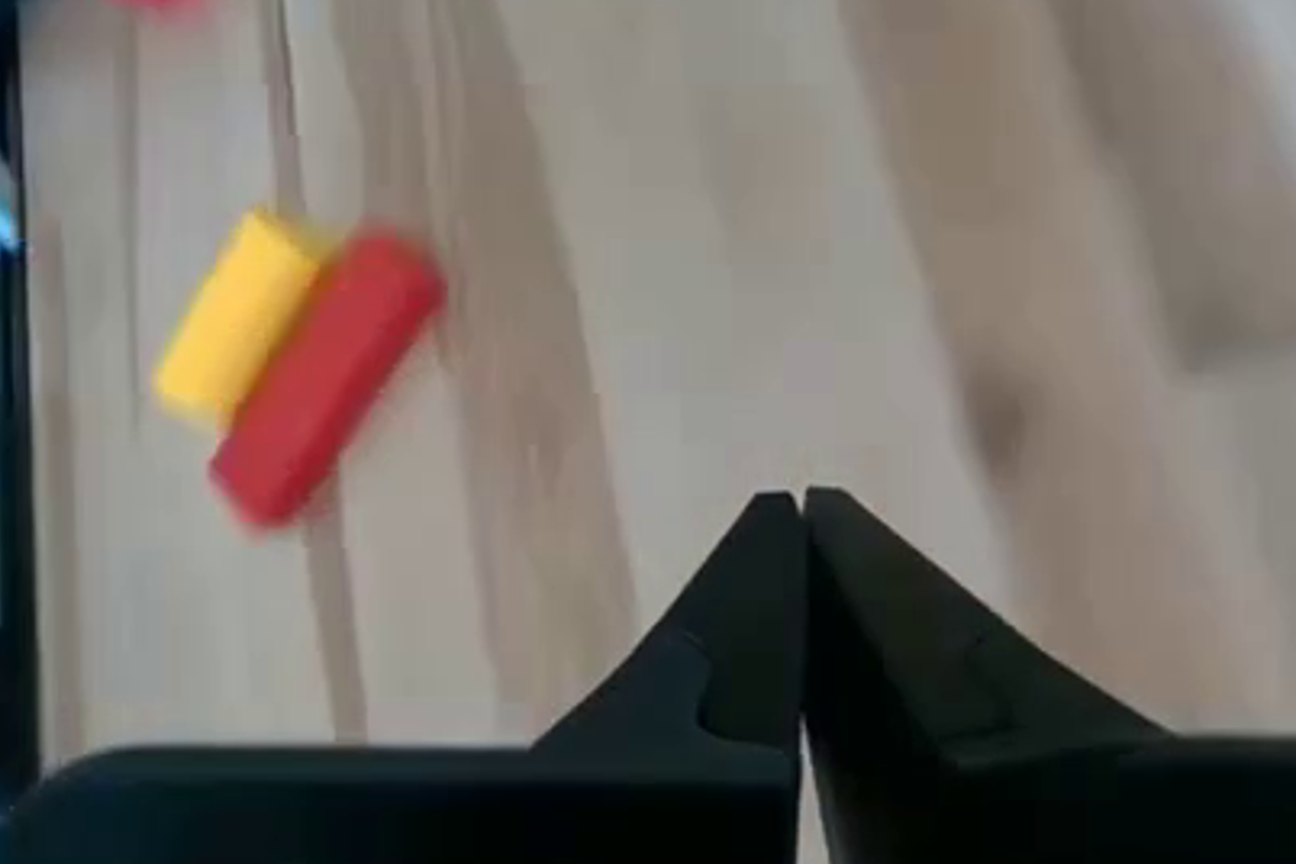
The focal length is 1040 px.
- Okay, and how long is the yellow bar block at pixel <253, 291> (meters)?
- I'd put the yellow bar block at pixel <253, 291> at 0.065m.
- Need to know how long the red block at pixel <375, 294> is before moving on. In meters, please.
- 0.095m.
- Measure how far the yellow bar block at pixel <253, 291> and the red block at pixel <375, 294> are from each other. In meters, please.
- It's about 0.040m.
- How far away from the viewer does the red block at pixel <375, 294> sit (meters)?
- Around 0.296m.
